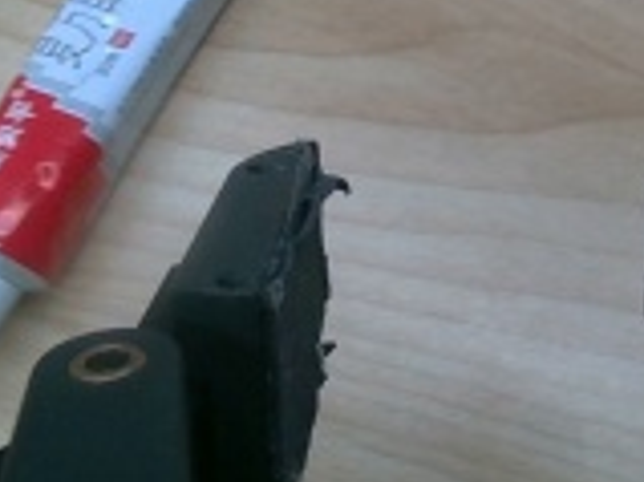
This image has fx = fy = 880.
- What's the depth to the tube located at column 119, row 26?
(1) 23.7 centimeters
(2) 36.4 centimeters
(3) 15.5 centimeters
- 3
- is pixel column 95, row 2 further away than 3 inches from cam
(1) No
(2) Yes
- 2
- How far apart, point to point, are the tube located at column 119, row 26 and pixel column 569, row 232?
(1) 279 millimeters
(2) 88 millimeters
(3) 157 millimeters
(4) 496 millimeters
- 2
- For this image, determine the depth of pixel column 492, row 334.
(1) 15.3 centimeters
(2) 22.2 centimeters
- 1
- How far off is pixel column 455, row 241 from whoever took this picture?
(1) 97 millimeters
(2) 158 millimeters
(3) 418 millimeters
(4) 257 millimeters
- 2
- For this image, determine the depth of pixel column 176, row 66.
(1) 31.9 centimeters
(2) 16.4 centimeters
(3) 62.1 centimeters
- 2
